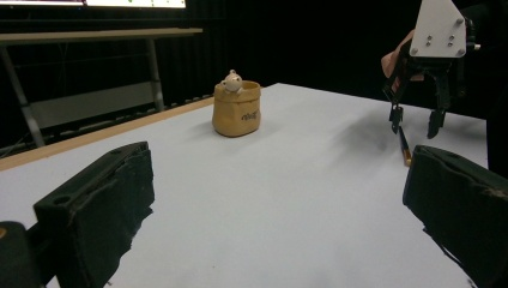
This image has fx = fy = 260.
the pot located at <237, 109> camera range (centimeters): 42.1
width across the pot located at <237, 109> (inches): 3.0
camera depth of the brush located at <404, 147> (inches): 15.8
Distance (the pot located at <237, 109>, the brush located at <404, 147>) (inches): 10.5
